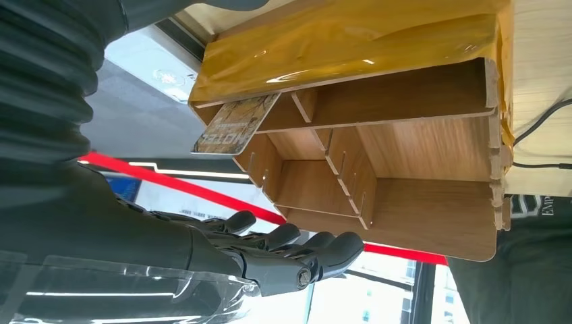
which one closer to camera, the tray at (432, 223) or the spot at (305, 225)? tray at (432, 223)
